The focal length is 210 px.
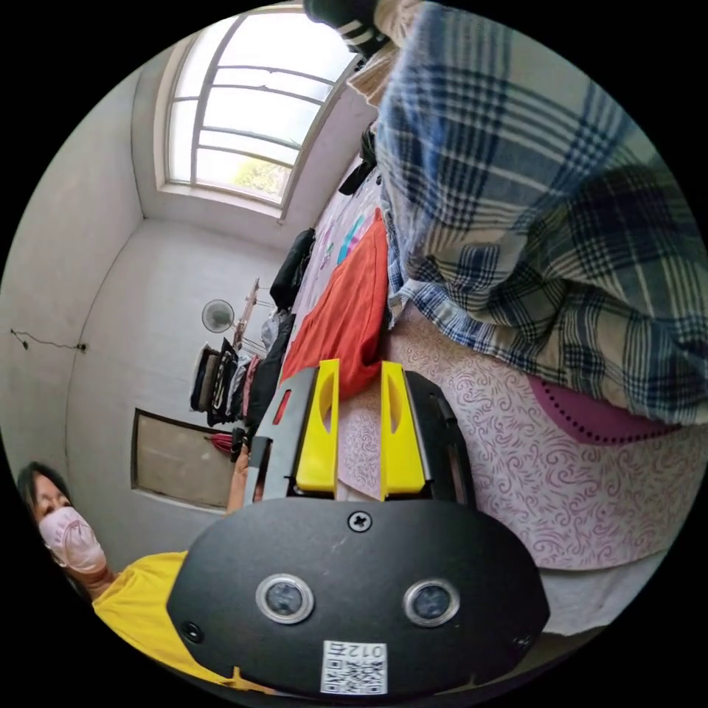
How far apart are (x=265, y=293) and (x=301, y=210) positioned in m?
1.05

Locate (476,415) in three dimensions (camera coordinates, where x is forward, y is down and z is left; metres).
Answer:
(0.101, 0.030, -0.066)

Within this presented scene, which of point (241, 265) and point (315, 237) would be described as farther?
point (241, 265)

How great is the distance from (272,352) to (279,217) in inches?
81.90

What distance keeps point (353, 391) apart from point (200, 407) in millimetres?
1288

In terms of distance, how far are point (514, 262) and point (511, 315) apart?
0.088 ft

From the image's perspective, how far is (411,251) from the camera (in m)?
0.07

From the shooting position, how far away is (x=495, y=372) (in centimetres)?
9.8

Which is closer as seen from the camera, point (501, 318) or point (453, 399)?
point (501, 318)

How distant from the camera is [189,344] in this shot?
186.1 cm

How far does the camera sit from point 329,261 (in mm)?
644

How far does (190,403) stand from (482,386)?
1.45m

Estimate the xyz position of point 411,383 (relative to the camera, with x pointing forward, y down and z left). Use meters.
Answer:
(0.097, 0.011, -0.026)

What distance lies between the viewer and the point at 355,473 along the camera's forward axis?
7.42 inches

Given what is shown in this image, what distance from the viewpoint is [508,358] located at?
9.1 centimetres

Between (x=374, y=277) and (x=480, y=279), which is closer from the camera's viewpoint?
(x=480, y=279)

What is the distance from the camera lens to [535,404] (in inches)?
2.91

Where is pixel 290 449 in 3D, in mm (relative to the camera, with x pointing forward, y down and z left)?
(68, 32, 24)

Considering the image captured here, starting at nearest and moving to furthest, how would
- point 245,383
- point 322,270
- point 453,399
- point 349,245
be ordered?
point 453,399
point 349,245
point 322,270
point 245,383

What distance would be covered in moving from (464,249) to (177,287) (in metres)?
2.94

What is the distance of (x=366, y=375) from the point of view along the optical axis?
19.4 cm

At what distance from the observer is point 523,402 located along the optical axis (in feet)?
0.26

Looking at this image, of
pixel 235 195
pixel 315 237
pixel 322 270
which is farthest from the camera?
pixel 235 195
